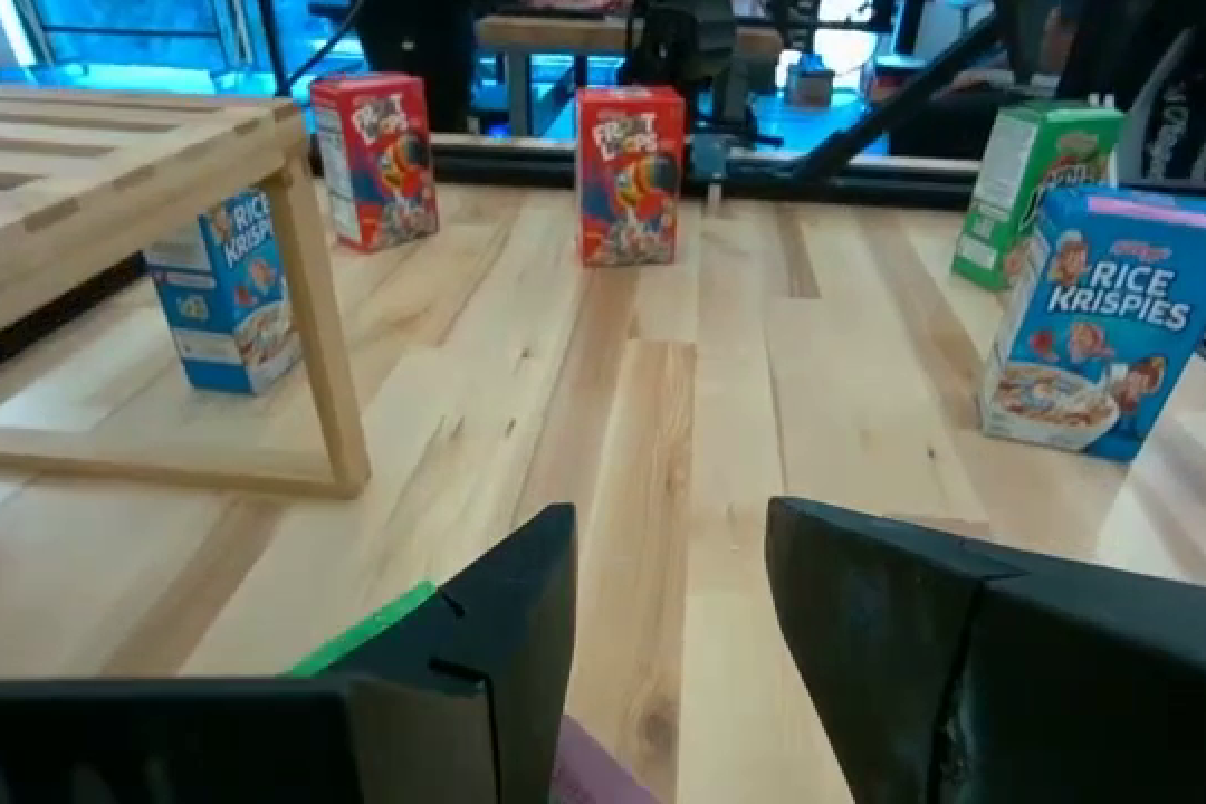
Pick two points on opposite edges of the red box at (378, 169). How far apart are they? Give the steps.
Real span ≈ 12.6 cm
Edges: (365, 77), (389, 245)
Apparent span = sqrt((389 - 365)^2 + (245 - 77)^2) = 170 px
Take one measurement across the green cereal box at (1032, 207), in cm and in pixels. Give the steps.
Real span ≈ 13.0 cm
Edges: (1009, 287), (1064, 103)
Apparent span = sqrt((1064 - 1009)^2 + (287 - 103)^2) = 192 px
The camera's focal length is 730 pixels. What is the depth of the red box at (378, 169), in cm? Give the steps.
Depth = focal length * real span / apparent span = 730 * 12.6 / 170 = 54.1 cm
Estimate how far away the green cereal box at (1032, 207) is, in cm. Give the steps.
Depth = focal length * real span / apparent span = 730 * 13.0 / 192 = 49.4 cm
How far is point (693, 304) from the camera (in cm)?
52.1
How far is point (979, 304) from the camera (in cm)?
53.3
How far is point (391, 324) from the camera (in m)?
0.482
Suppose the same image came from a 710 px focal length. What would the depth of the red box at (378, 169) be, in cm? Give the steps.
Depth = focal length * real span / apparent span = 710 * 12.6 / 170 = 52.6 cm
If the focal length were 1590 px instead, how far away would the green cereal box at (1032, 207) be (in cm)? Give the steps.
Depth = focal length * real span / apparent span = 1590 * 13.0 / 192 = 107.7 cm
